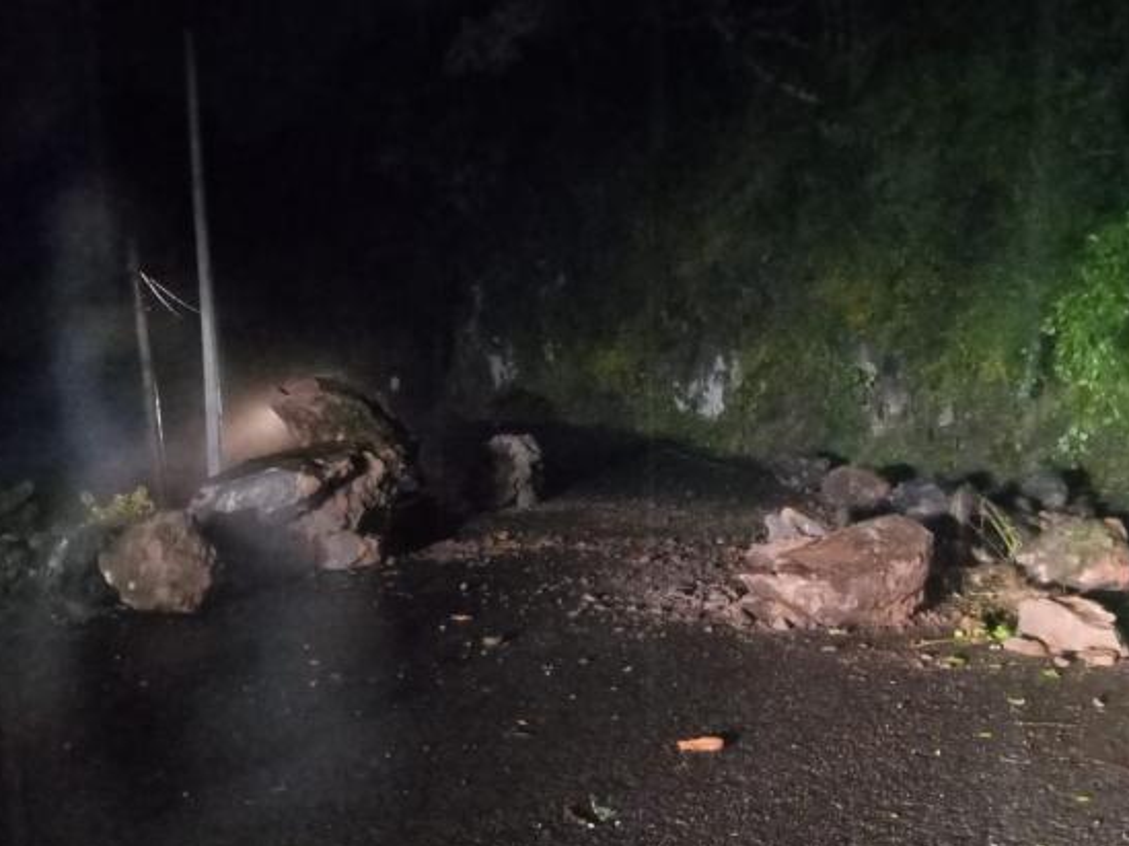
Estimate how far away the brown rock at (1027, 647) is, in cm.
675.0
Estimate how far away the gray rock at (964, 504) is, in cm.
889.1
